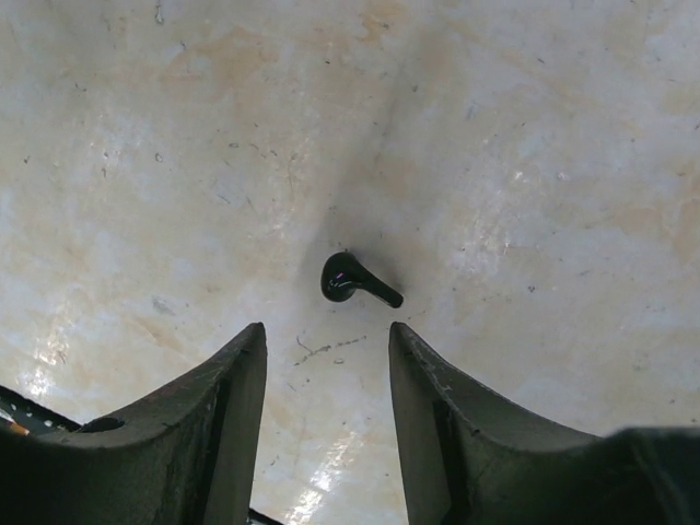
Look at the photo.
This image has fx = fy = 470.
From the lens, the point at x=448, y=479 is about 2.8 inches away.
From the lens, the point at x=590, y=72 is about 5.8 inches away.
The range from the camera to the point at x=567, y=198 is 6.3 inches.
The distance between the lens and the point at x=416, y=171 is 6.4 inches.
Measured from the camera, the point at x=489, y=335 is 7.1 inches away.
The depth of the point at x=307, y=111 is 6.3 inches.
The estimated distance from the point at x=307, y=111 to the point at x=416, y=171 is 1.6 inches.
